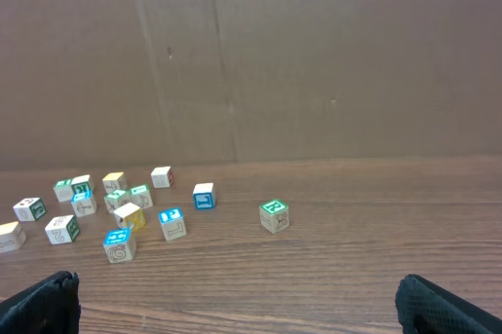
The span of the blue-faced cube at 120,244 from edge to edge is 36 millimeters.
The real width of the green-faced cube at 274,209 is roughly 38 millimeters.
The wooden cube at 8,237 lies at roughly 451 millimeters from the camera.
